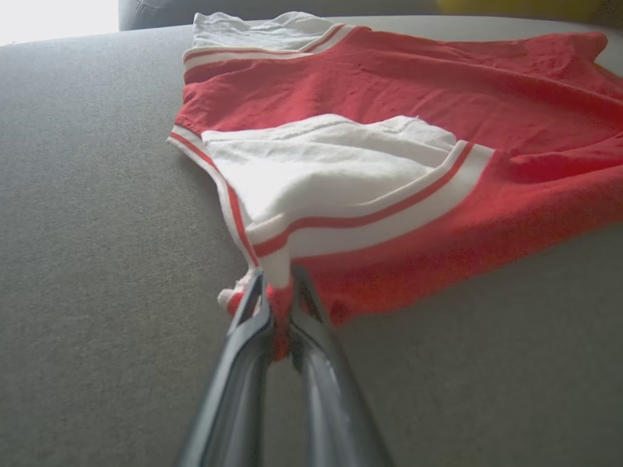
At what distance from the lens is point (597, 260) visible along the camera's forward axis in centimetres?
20.0

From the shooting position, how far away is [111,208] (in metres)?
0.166

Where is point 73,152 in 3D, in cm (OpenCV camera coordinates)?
(-15.1, -5.2, 18.5)

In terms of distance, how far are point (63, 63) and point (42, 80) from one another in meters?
0.031

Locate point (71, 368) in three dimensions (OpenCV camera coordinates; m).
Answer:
(-0.101, 0.057, 0.124)

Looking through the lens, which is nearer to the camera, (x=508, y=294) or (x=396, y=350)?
(x=396, y=350)

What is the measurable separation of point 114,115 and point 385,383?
0.237 metres

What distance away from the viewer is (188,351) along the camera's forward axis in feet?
0.444

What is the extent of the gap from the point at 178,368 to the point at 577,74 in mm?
390

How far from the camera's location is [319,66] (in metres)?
0.245

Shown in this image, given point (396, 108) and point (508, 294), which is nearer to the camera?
point (508, 294)

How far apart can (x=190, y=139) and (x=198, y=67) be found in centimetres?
7.5

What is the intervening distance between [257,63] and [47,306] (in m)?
0.203

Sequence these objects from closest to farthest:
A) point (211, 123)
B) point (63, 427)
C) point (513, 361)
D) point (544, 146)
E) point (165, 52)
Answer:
point (63, 427) < point (513, 361) < point (211, 123) < point (544, 146) < point (165, 52)

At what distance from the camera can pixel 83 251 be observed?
0.493 feet

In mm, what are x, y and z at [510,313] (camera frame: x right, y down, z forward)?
(102, 41, 173)

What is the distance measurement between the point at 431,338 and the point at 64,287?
0.580 ft

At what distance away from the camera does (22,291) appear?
136 millimetres

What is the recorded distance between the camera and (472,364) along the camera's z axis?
0.517ft

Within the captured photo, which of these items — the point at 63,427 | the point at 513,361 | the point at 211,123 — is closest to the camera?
the point at 63,427

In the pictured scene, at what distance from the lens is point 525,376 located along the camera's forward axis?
161 millimetres

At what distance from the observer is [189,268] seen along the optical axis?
6.06 inches

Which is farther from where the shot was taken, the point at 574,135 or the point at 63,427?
the point at 574,135
